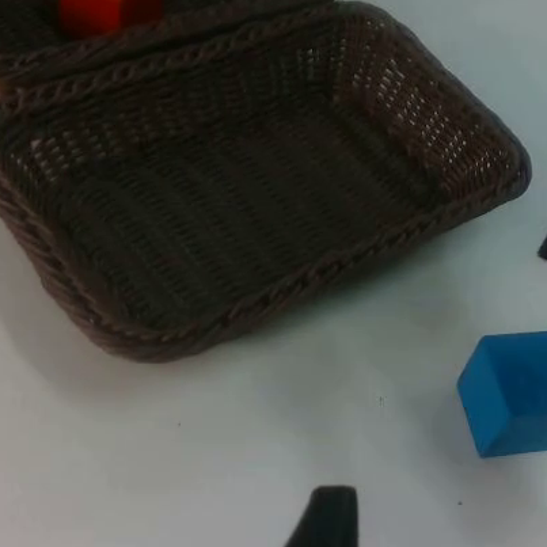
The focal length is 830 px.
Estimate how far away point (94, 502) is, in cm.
40.3
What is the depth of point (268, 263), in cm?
49.2
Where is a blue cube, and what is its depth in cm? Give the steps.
Position in the image: (524, 392)
Opposite edges: (517, 334), (532, 452)
Size in pixels = √((532 − 517)² + (452 − 334)²) = 119 px
True size ≈ 6.7 cm
Depth = focal length × true size / size in pixels = 830 × 6.7 / 119 = 46.7 cm
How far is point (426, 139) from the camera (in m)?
0.562
